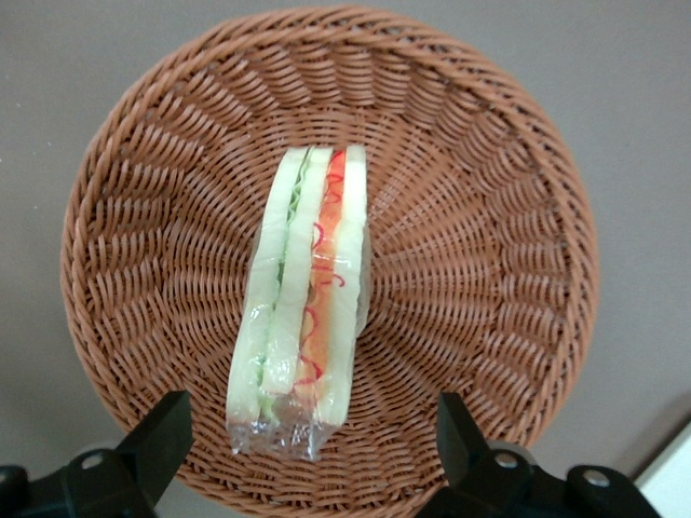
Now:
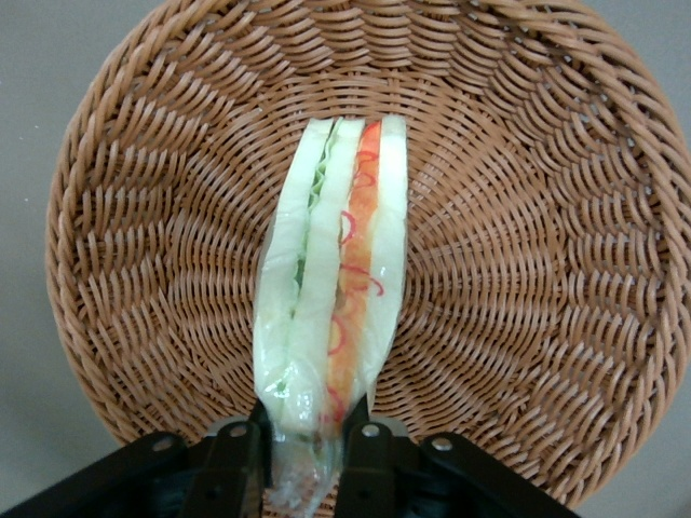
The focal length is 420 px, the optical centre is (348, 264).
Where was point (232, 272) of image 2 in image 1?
[221, 272]
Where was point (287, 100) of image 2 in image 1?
[272, 129]
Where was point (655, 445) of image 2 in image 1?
[578, 422]
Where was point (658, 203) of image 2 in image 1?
[560, 219]
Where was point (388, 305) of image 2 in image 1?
[350, 294]
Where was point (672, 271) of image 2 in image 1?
[572, 272]
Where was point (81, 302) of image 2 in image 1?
[89, 296]
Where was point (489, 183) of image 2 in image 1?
[437, 201]
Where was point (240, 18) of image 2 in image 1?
[236, 65]
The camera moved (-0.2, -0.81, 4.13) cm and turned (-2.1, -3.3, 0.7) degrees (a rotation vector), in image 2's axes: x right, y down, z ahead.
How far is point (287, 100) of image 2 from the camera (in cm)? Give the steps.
Match in image 1: (272, 129)
Lens distortion: small
Without the rotation = (272, 129) rotated by (2.1, 3.3, -0.7) degrees = (294, 114)
Shift in y = 114 - 100 = 14 px
Pixels from centre = 114 - 264 = -150 px
Depth = (focal length * move down - pixels from centre * move ahead) / shift = (420 * (-0.81) - (-150) * 4.13) / 14 = (-340.2 - (-619.5)) / 14 = 279.3 / 14 = 19.9 cm
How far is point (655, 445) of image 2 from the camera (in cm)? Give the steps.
Match in image 1: (578, 422)
Lens distortion: small
Without the rotation = (578, 422) rotated by (2.1, 3.3, -0.7) degrees = (609, 407)
Shift in x = 609 - 655 = -46 px
Pixels from centre = 609 - 348 = 261 px
Depth = (focal length * move right - pixels from centre * move ahead) / shift = (420 * (-0.2) - 261 * 4.13) / (-46) = (-84 - 1077.93) / (-46) = -1161.93 / (-46) = 25.3 cm
